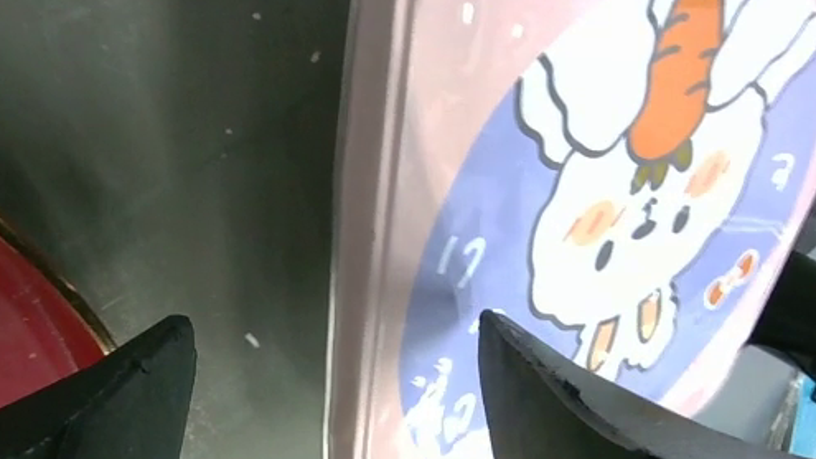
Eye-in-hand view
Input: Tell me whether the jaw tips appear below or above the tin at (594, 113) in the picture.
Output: below
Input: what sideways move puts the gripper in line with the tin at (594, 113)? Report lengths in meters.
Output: 0.059 meters right
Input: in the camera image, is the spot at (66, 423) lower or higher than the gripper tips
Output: lower
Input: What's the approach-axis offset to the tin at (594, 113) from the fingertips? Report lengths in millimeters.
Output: roughly 37 millimeters
